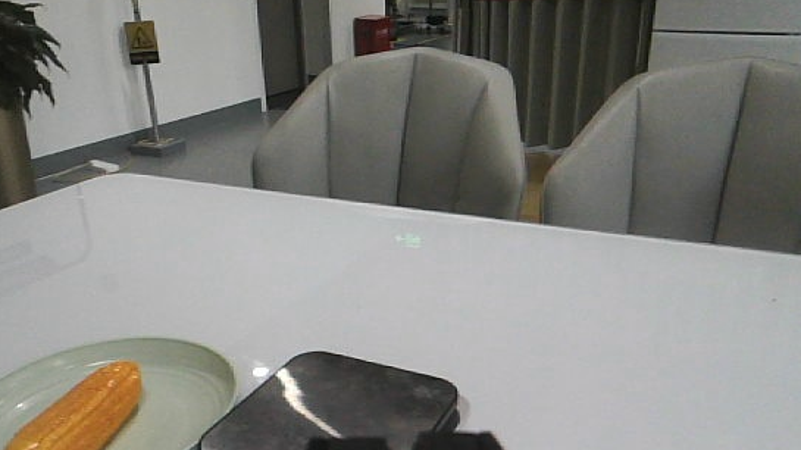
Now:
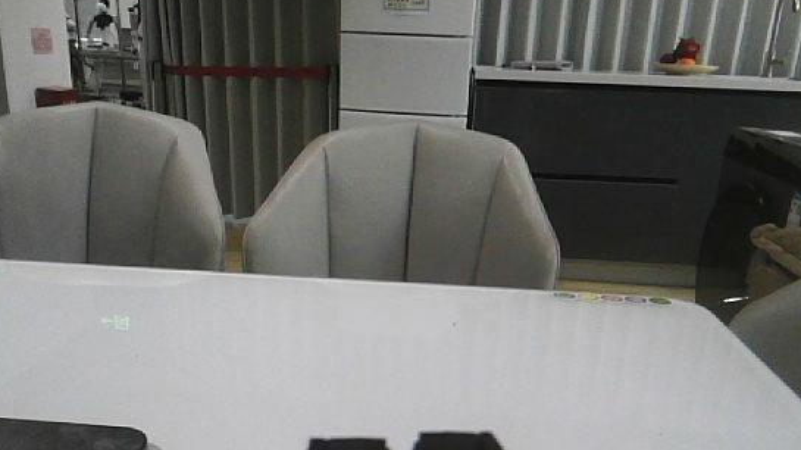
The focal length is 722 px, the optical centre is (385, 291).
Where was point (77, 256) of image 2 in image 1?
[389, 193]
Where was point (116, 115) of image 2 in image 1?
[432, 60]
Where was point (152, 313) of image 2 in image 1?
[457, 261]
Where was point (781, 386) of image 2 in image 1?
out of view
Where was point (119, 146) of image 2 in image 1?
[433, 90]
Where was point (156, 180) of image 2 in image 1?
[464, 123]
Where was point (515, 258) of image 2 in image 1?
out of view
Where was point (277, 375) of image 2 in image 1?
[573, 338]
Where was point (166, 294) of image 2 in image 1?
[470, 242]
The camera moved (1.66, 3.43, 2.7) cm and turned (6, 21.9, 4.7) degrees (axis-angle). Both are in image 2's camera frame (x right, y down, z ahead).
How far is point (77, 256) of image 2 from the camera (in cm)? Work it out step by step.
Match in image 1: (389, 193)
Lens distortion: small
Without the rotation = (389, 193) rotated by (-6, -21.9, -4.7) degrees = (95, 277)
Parallax in y = 277 − 256 = 21 px
Pixels from centre = 277 − 291 = -14 px
Depth = (focal length × move down − pixels from centre × move ahead) / parallax = (722 × 3.43 − (-14) × 2.7) / 21 = (2476.46 − (-37.8)) / 21 = 2514.26 / 21 = 119.7 cm
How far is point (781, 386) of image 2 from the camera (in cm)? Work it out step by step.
Match in image 1: out of view, so can't triangulate
Estimated depth ≈ 66.6 cm
